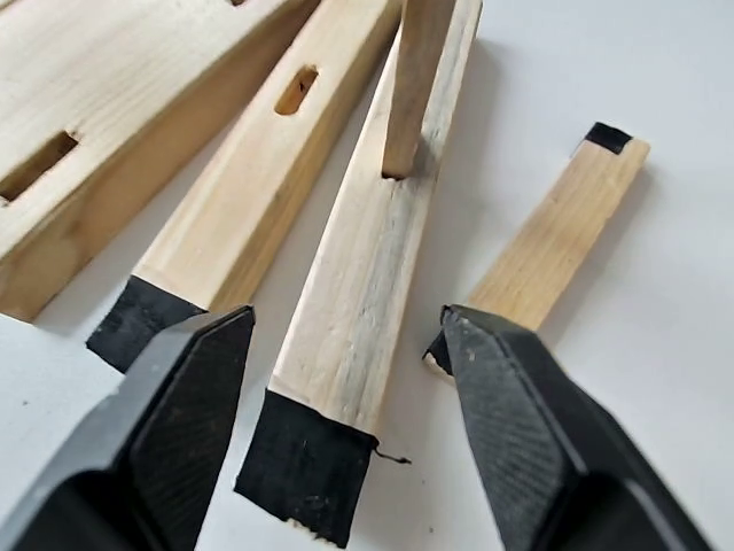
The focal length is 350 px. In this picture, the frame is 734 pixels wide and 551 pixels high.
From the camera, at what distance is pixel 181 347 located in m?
0.067

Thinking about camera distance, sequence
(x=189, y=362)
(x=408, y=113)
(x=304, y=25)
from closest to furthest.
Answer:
(x=189, y=362) < (x=408, y=113) < (x=304, y=25)

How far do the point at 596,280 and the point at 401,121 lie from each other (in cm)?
9.3

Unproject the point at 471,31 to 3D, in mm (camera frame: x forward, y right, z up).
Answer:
(150, 48, 114)

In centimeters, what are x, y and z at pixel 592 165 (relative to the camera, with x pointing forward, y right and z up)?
(13.6, 9.0, 5.0)

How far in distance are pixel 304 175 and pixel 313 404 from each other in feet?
0.293

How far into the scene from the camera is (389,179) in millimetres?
121

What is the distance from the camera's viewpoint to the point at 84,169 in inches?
4.77

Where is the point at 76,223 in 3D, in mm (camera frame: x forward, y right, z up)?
(124, -102, 26)

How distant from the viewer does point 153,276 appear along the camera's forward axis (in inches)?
4.48

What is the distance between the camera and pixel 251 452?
3.74 inches

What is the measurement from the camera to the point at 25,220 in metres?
0.114

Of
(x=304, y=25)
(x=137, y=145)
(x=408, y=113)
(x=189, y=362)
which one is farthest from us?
(x=304, y=25)

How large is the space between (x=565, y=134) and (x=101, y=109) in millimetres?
190

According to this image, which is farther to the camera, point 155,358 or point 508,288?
point 508,288

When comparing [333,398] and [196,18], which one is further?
[196,18]

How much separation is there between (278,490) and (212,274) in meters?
0.067

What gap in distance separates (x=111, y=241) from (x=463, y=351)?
0.141 m

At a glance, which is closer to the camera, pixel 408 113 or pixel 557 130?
pixel 408 113

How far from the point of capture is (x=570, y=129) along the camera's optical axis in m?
0.155

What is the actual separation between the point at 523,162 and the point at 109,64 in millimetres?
175

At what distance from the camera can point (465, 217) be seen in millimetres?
139

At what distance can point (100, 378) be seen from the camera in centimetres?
12.0
